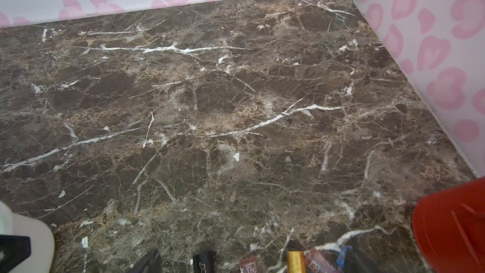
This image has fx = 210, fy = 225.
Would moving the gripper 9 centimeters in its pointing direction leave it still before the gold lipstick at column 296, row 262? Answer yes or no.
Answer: No.
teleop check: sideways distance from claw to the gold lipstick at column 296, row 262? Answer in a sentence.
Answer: To be in line with the gold lipstick at column 296, row 262, the fingertips should slide 4.3 centimeters right.
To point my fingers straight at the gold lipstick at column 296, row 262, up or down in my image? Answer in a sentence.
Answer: For pointing at the gold lipstick at column 296, row 262, the required shift in the wrist image is down.
